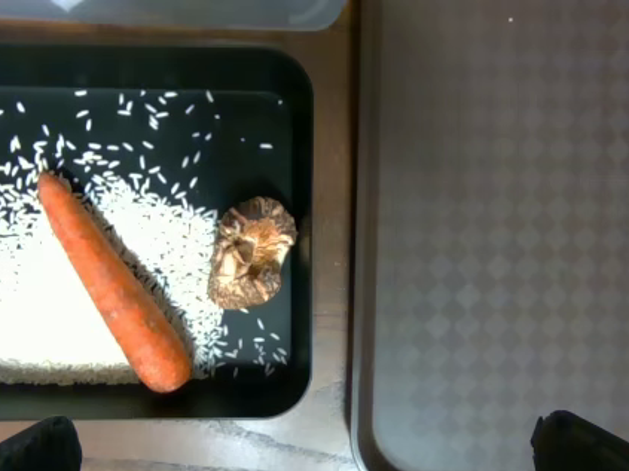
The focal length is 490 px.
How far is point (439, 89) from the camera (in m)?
0.281
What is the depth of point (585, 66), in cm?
28.4
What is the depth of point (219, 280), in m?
0.259
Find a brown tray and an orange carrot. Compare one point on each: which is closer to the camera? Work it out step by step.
Brown tray: at (567, 257), depth ≈ 28.9 cm
Orange carrot: at (134, 318), depth ≈ 25.3 cm
Depths: 25.3 < 28.9
Closer: orange carrot
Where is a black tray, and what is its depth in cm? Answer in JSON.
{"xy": [231, 72], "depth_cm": 26.4}
